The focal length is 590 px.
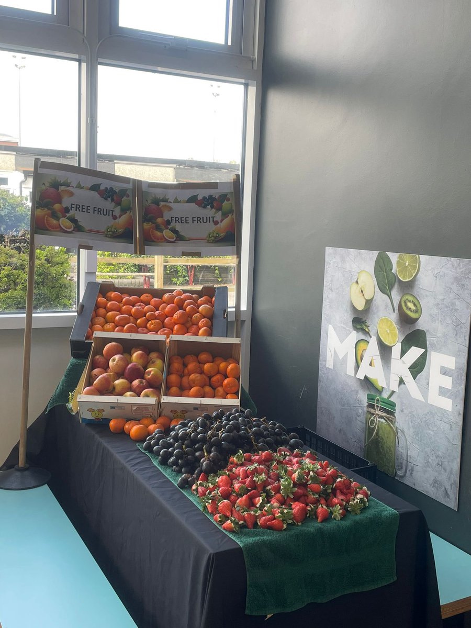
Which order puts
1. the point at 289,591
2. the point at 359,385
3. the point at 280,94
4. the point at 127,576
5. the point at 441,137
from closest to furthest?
the point at 289,591
the point at 127,576
the point at 441,137
the point at 359,385
the point at 280,94

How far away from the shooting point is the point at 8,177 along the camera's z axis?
332 cm

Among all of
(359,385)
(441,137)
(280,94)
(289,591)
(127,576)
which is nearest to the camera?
(289,591)

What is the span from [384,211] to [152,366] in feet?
4.17

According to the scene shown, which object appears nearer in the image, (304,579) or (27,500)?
(304,579)

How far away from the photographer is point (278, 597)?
1535 millimetres

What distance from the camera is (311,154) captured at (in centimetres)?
329

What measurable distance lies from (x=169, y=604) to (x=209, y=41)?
3308 mm

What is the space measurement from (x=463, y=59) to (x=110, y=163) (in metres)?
2.11

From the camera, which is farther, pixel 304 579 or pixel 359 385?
pixel 359 385

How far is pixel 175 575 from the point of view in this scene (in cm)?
165

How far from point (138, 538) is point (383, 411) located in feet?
4.37

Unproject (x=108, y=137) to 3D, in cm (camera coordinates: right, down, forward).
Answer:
(-77, -107, 358)

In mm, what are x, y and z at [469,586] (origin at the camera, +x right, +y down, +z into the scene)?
(848, 989, 2146)

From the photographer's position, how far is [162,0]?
11.9 feet

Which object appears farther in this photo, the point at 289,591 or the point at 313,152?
the point at 313,152

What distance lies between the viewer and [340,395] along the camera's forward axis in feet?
10.0

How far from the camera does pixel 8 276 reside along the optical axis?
3373 mm

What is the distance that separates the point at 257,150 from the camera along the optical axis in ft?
12.7

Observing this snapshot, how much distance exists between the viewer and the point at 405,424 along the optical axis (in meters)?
2.62

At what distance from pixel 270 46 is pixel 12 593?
332 cm

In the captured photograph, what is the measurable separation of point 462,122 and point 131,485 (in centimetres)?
183

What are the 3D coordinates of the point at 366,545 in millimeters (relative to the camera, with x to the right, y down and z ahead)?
(368, 652, 1664)
